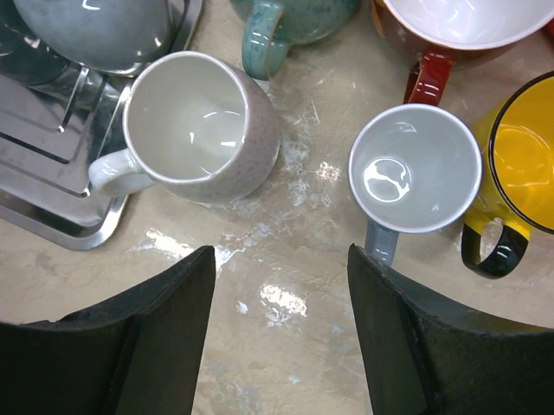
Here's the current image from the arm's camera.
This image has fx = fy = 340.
> Of the two ends of the x-interval covering the mug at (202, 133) and the handle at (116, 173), which, left or right, is set by the mug?
Right
> When the handle is dragged toward the photo's centre, which side of it trails, right or left?
Left
